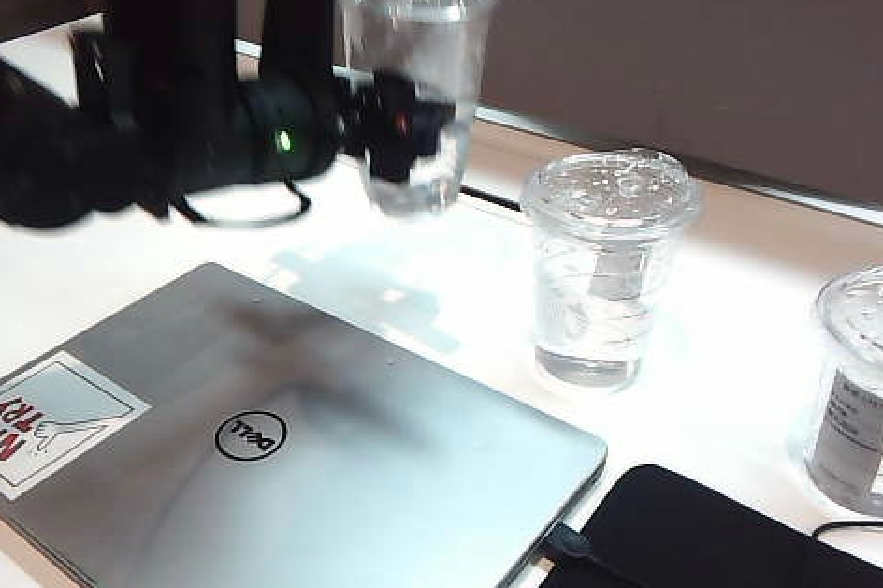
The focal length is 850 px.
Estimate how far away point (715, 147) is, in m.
0.717
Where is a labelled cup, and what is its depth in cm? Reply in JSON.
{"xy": [608, 212], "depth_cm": 45.4}
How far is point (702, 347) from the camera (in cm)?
55.6
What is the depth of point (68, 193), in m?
0.375
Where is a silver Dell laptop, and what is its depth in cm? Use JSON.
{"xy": [238, 465], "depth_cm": 45.5}
